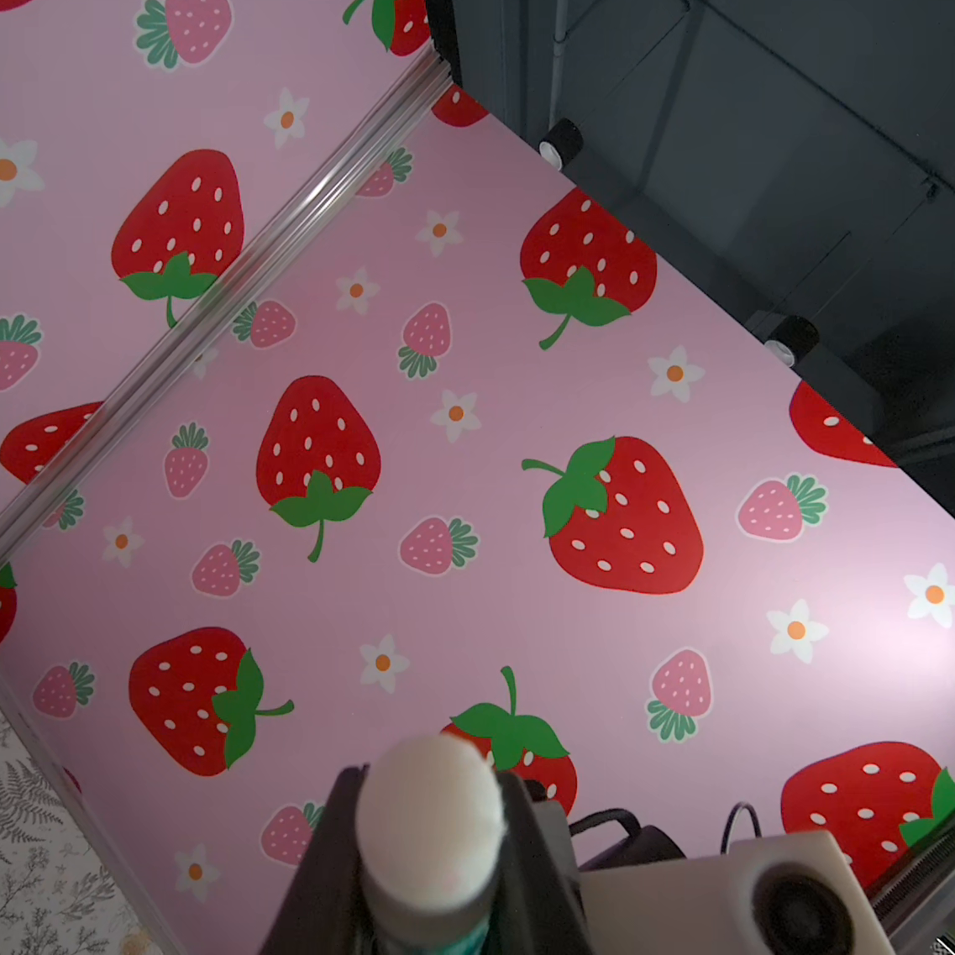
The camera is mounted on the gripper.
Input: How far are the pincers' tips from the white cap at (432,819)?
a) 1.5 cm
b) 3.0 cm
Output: b
